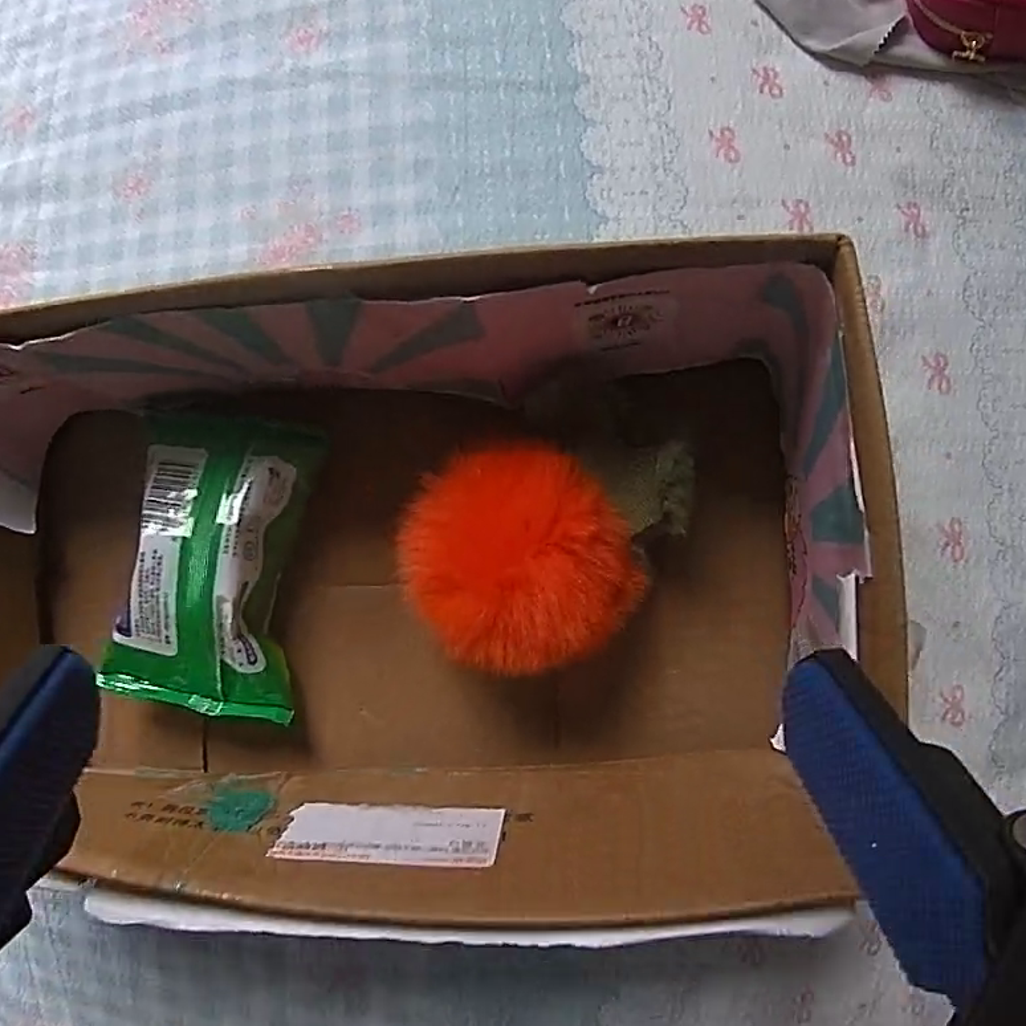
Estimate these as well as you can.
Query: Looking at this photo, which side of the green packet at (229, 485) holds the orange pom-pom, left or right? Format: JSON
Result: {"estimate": "right"}
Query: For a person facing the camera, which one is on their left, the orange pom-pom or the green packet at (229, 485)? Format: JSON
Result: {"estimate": "the orange pom-pom"}
